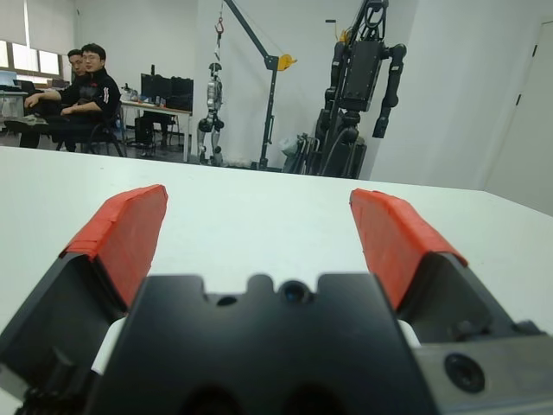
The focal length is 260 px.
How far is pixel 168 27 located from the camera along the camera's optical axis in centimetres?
319.2

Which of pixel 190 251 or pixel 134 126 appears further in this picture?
pixel 134 126

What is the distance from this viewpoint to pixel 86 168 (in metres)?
0.51

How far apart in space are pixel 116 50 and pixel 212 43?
1.57m

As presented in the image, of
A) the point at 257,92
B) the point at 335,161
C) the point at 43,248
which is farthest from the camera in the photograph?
the point at 257,92

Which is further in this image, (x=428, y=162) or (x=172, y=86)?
(x=172, y=86)

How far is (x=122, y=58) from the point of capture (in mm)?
3314

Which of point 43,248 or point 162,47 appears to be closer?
point 43,248

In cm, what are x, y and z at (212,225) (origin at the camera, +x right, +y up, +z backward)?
(-6.3, -1.0, -34.7)

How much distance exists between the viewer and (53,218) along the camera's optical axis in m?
0.29

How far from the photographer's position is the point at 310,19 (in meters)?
2.61

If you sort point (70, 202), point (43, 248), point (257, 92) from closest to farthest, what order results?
point (43, 248) < point (70, 202) < point (257, 92)

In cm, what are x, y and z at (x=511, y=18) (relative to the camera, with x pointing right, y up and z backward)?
(168.9, 133.6, -162.3)

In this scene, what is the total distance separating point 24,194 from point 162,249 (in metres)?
0.24

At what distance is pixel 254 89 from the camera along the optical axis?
9.191 feet

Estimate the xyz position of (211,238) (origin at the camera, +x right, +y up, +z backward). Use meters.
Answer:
(-0.058, -0.024, -0.310)

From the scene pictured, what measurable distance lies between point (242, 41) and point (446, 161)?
2199 millimetres

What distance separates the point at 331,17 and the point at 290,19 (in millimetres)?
407

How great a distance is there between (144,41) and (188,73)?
0.66 meters

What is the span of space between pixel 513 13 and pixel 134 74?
3802 millimetres

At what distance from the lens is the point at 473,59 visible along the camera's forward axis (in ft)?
5.74

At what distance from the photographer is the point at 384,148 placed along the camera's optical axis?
2.05 metres

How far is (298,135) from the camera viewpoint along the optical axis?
297.7 cm
